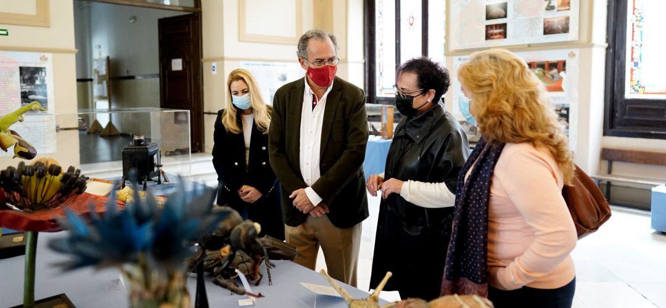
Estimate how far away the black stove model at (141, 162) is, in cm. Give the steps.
Edges: (143, 136), (143, 189)
True size ≈ 34.3 cm
Size in pixels = 189 - 136 = 53 px
Focal length ≈ 550 px
Depth = focal length · true size / size in pixels = 550 · 34.3 / 53 = 355.9 cm
